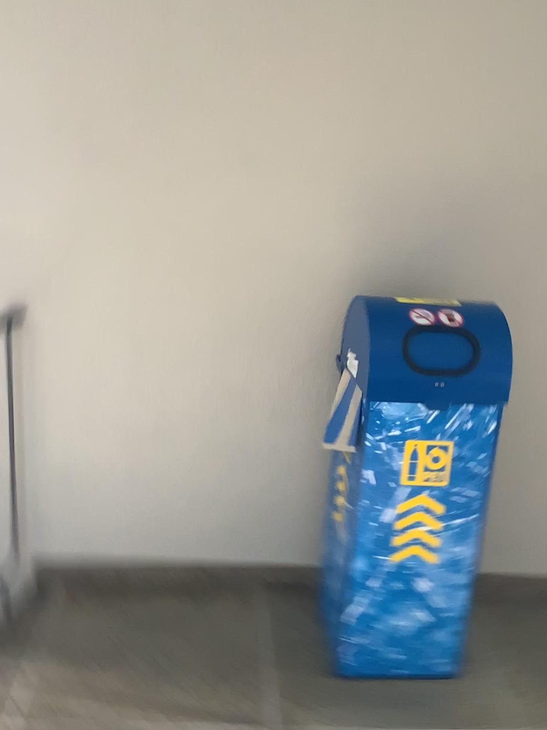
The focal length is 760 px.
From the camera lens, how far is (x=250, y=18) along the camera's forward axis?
2162mm

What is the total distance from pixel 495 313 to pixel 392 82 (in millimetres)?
755

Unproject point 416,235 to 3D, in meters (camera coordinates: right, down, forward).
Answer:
(0.44, -0.40, 2.36)

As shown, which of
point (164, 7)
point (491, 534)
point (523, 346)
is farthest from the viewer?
point (491, 534)

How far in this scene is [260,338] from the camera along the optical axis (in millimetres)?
2413

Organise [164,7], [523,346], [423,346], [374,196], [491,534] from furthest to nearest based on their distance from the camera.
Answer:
[491,534] > [523,346] > [374,196] > [164,7] > [423,346]

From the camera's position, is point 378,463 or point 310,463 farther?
point 310,463

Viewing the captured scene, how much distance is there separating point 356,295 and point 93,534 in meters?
1.18

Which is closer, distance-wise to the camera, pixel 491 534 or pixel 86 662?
pixel 86 662

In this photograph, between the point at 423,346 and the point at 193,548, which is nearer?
the point at 423,346

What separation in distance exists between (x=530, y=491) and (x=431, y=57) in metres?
1.44

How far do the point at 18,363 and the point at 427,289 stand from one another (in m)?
1.30

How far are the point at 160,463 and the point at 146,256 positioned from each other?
68cm

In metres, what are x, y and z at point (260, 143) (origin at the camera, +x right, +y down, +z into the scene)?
(-0.04, -0.65, 2.25)

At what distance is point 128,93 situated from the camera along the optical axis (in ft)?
7.19

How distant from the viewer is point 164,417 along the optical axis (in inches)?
96.8

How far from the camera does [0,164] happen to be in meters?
2.22

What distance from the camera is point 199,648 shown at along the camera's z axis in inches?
90.1

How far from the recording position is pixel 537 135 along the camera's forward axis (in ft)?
7.54

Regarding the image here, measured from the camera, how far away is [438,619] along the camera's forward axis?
2152 mm

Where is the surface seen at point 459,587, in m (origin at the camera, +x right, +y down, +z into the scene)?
(0.52, 0.62, 2.12)

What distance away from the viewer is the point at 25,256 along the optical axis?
7.54ft

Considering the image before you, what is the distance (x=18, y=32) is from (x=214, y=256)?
0.81 metres
